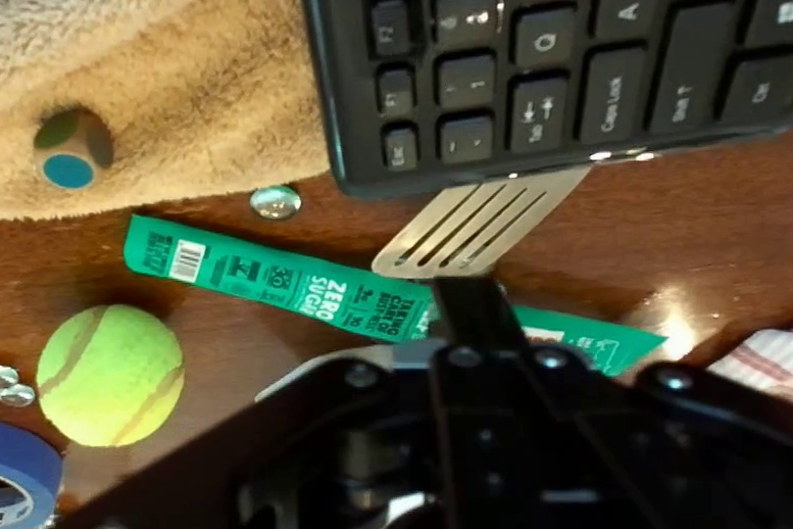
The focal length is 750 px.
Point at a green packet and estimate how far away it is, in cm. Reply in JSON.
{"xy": [376, 306], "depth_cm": 32.3}
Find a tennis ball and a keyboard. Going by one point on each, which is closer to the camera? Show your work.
Tennis ball: pixel (112, 357), depth: about 31.3 cm
Keyboard: pixel (566, 20), depth: about 17.6 cm
Compare the depths: 17.6 < 31.3
Closer: keyboard
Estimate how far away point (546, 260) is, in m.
0.327
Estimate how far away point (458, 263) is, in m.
0.300
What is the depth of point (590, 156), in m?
0.212
